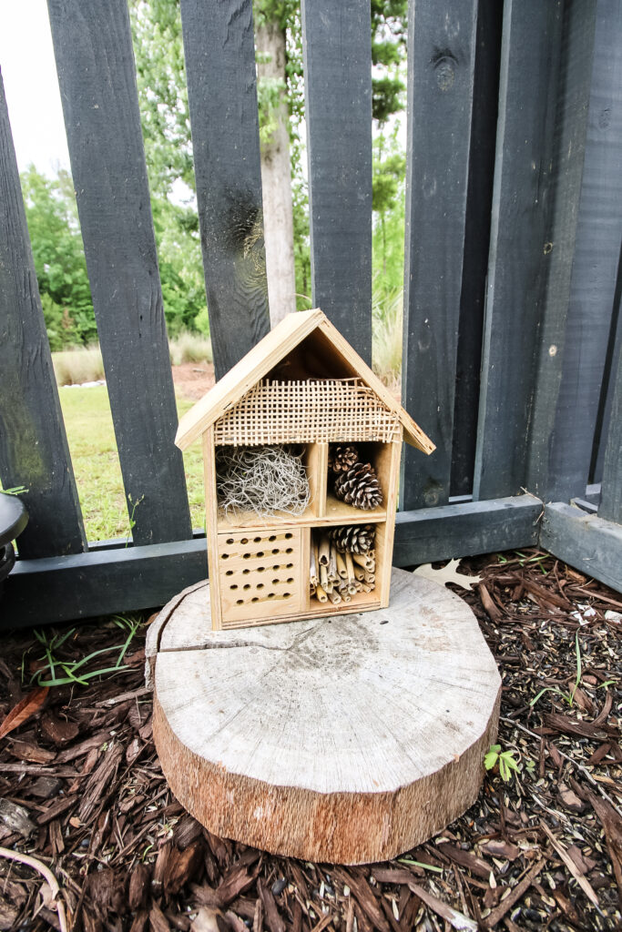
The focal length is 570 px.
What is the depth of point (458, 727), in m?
0.451
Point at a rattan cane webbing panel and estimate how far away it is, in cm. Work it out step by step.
Position in the image: (308, 414)
Endpoints: (217, 421), (392, 412)
Size in the image = √((392 - 217)² + (421 - 412)²) = 175 px
Physical size ≈ 15.6 cm
Depth = focal length · physical size / size in the image = 570 · 15.6 / 175 = 50.8 cm
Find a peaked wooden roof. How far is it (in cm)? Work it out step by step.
Position in the image: (269, 361)
Endpoints: (185, 414), (373, 373)
Size in the image = √((373 - 185)² + (414 - 373)²) = 192 px
Physical size ≈ 16.3 cm
Depth = focal length · physical size / size in the image = 570 · 16.3 / 192 = 48.4 cm
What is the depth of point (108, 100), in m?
0.594
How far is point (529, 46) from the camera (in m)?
0.699
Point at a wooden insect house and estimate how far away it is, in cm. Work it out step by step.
Position in the image: (299, 477)
Endpoints: (290, 620), (310, 312)
Size in the image = √((310 - 290)² + (620 - 312)²) = 309 px
Physical size ≈ 29.4 cm
Depth = focal length · physical size / size in the image = 570 · 29.4 / 309 = 54.2 cm
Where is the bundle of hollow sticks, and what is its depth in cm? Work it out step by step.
Position in the image: (339, 572)
Endpoints: (311, 558), (374, 588)
Size in the image = √((374 - 311)² + (588 - 558)²) = 70 px
Physical size ≈ 7.2 cm
Depth = focal length · physical size / size in the image = 570 · 7.2 / 70 = 58.6 cm
